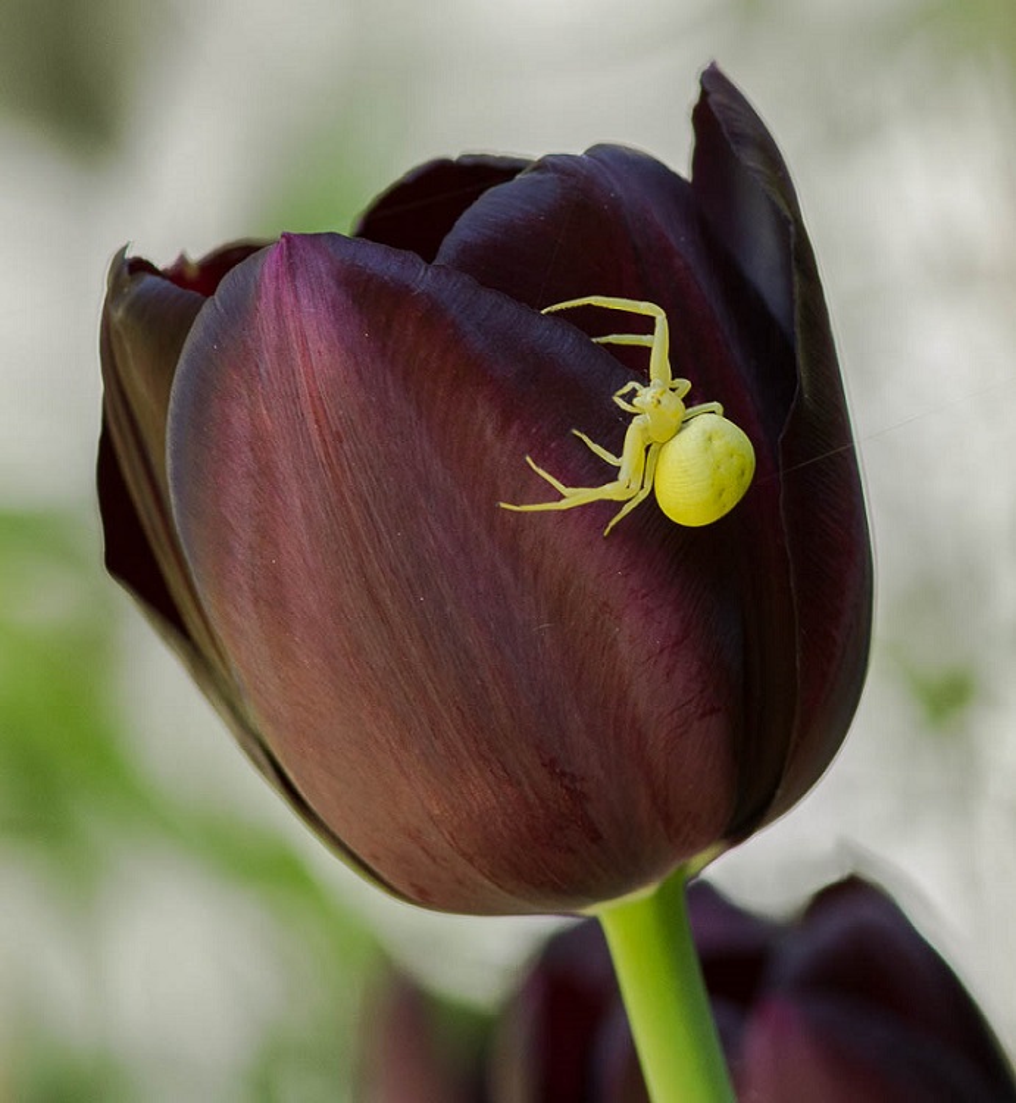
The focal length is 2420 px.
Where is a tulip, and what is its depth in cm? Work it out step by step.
Location: (475, 603)
Opposite edges: (240, 250), (781, 809)
Span in pixels = √((781 - 240)² + (809 - 250)²) = 778 px
Physical span ≈ 5.1 cm
Depth = focal length × physical span / span in pixels = 2420 × 5.1 / 778 = 15.9 cm
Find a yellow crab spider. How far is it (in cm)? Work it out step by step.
Location: (660, 440)
Opposite edges: (602, 296), (696, 525)
Span in pixels = √((696 - 602)² + (525 - 296)²) = 248 px
Physical span ≈ 1.6 cm
Depth = focal length × physical span / span in pixels = 2420 × 1.6 / 248 = 15.6 cm
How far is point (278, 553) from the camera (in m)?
0.157
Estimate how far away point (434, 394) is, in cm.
15.2
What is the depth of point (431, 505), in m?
0.154
